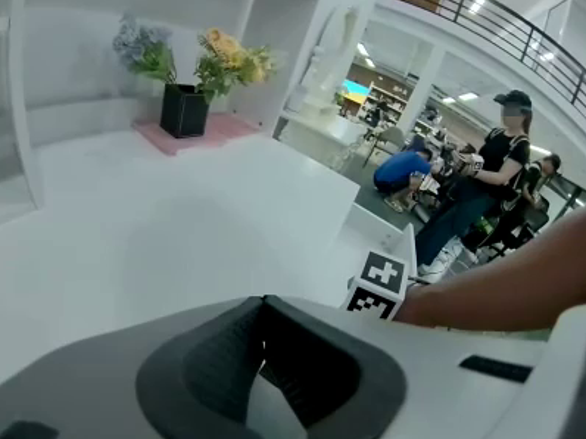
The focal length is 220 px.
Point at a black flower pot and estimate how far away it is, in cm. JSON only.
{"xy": [183, 108], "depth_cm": 49.9}
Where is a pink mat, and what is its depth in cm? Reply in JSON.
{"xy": [215, 133], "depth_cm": 65.6}
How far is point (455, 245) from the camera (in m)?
2.395
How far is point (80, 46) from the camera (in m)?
0.346
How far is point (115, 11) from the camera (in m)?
0.359
